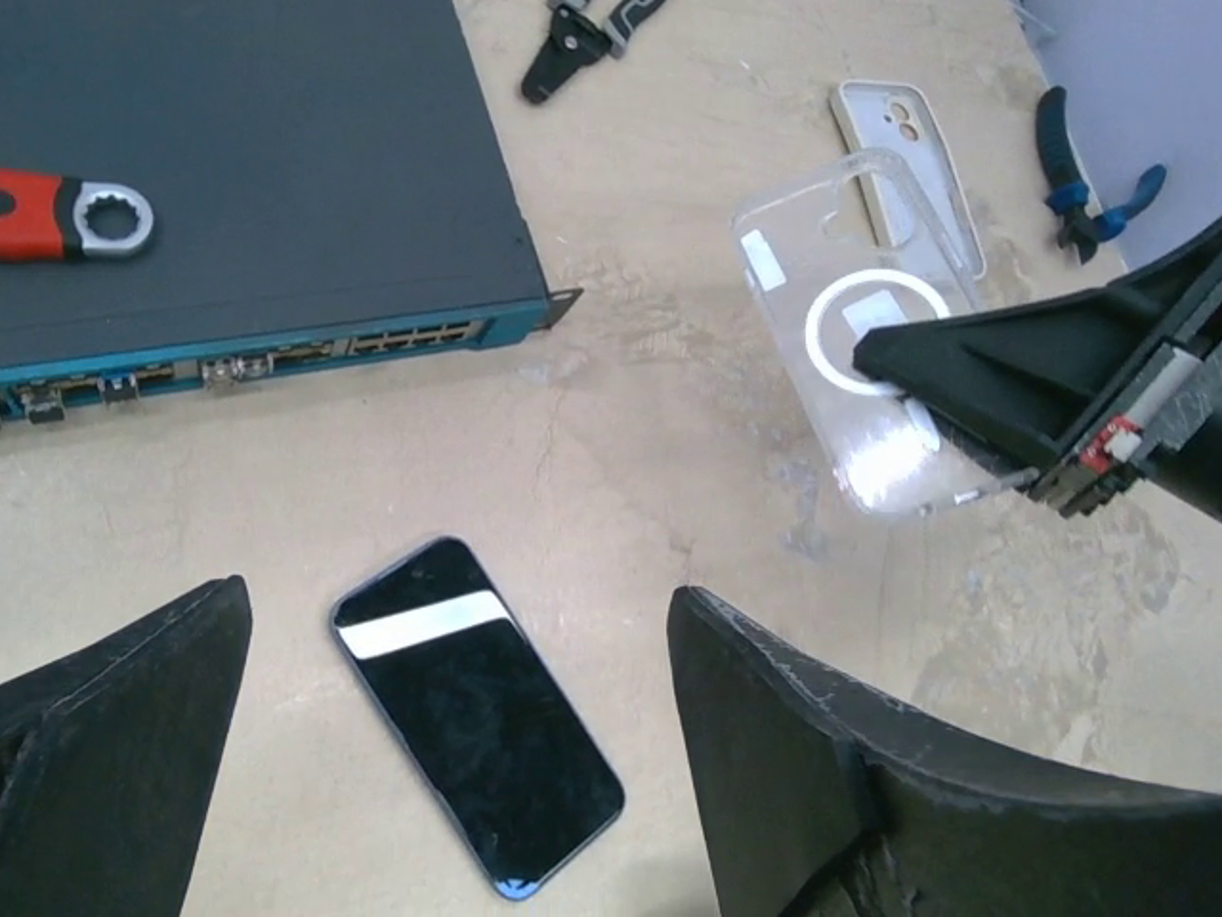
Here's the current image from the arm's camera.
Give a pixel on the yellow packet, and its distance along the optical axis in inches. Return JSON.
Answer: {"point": null, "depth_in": null}
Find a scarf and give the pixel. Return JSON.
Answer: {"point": null}
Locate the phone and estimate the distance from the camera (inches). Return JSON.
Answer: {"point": [478, 717], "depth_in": 13.9}
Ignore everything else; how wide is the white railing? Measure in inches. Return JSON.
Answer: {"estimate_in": null}
